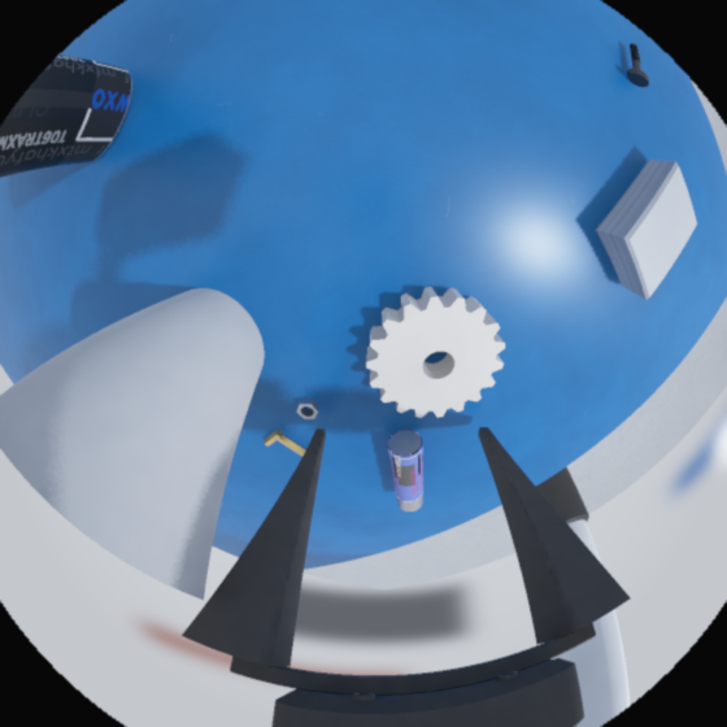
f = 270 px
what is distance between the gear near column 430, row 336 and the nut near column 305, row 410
74 millimetres.
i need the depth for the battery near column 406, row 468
131 millimetres.
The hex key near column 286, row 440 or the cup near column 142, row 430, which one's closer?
The cup.
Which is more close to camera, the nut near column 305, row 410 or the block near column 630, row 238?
The block.
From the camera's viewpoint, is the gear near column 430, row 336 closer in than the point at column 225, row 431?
No.
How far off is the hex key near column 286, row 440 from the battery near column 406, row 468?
69 millimetres.
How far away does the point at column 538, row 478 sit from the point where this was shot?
173 millimetres.
